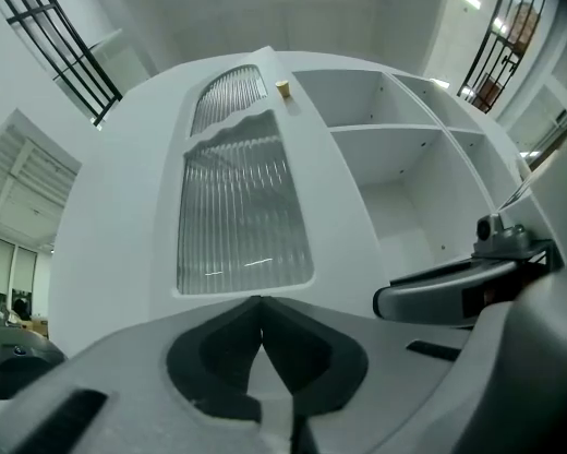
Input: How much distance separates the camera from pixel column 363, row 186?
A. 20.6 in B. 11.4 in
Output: A. 20.6 in
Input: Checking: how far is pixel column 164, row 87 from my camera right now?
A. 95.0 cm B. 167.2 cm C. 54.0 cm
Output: A. 95.0 cm
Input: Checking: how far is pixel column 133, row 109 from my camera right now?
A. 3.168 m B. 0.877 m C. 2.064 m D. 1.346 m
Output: B. 0.877 m
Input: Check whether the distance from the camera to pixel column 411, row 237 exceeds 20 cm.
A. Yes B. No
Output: A. Yes
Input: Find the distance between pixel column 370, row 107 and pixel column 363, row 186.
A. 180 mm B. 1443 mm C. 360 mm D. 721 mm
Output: C. 360 mm
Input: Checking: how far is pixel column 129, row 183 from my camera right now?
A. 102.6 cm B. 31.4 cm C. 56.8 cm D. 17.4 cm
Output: C. 56.8 cm
